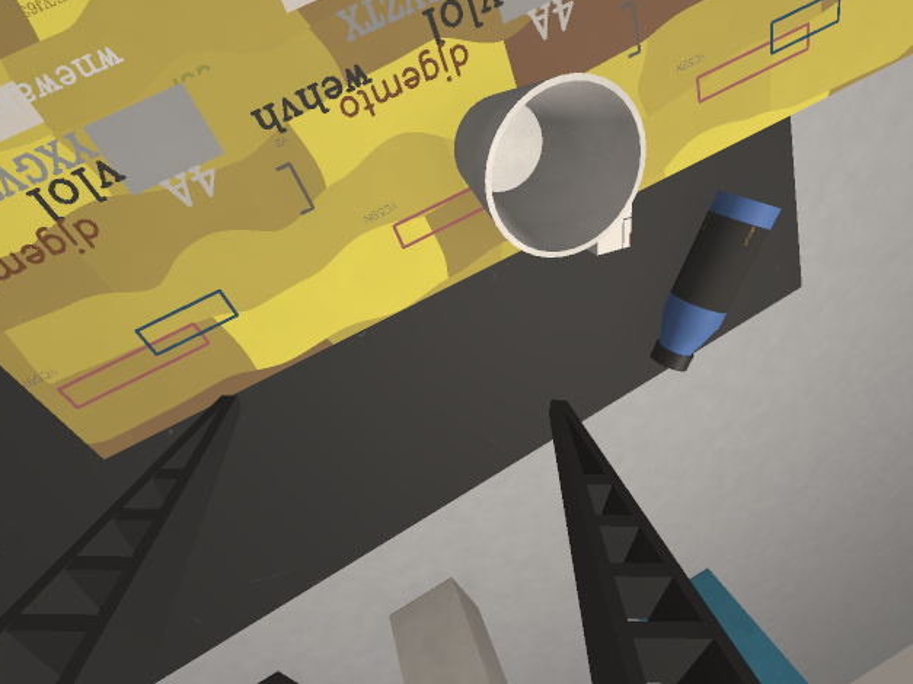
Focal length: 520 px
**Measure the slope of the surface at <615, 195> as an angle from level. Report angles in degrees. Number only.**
81

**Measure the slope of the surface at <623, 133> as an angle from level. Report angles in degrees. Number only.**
81

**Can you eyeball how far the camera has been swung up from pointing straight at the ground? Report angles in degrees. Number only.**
34

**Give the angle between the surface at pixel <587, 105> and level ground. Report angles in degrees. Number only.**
81

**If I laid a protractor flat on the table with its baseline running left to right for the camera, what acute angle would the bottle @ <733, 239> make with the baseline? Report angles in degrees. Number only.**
73

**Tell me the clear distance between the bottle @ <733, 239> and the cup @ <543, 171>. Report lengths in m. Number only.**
0.134

